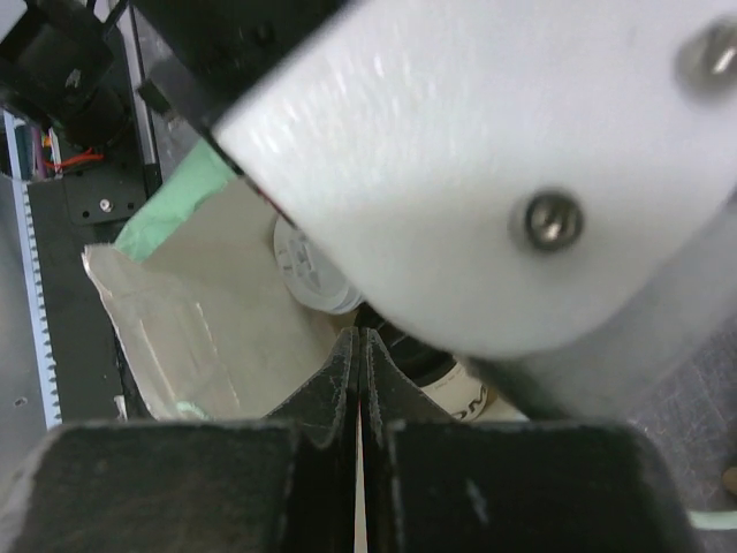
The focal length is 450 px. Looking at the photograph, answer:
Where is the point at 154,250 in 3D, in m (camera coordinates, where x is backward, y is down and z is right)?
(-0.202, -0.012, -0.095)

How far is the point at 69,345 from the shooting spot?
39.9cm

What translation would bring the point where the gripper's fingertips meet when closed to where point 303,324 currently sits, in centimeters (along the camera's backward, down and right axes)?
(-17.9, 1.3, -4.4)

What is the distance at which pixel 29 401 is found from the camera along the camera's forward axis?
391 mm

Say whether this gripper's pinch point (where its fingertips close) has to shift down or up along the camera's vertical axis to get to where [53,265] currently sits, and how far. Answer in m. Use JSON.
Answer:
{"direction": "up", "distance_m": 0.032}

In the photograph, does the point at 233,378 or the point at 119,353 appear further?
the point at 119,353

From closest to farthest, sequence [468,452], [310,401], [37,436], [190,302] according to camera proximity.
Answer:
[468,452], [310,401], [190,302], [37,436]

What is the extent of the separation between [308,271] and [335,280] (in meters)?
0.02

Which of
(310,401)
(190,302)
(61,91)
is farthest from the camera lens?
(61,91)

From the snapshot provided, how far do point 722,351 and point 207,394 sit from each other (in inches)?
20.39

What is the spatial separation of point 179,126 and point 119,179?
0.08 metres

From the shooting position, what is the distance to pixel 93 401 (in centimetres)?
39.5

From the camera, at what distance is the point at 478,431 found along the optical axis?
3.4cm

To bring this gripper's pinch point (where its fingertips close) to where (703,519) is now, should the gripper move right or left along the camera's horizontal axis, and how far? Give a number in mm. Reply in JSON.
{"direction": "right", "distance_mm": 335}

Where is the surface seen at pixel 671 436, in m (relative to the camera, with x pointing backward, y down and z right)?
(-0.449, 0.160, 0.308)

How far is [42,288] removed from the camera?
0.40 metres

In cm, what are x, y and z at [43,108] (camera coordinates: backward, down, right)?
(-31.5, -11.9, -22.9)

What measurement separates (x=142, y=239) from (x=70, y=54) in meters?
0.22

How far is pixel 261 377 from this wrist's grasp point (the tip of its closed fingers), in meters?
0.12

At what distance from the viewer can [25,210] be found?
0.41 metres

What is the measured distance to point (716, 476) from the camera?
1.468 feet

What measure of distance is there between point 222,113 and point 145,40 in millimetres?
469

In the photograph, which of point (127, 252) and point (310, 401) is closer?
point (310, 401)

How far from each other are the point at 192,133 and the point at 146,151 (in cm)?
4.7

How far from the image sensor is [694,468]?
0.45 metres

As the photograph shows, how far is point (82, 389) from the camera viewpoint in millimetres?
396

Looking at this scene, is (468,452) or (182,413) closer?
(468,452)
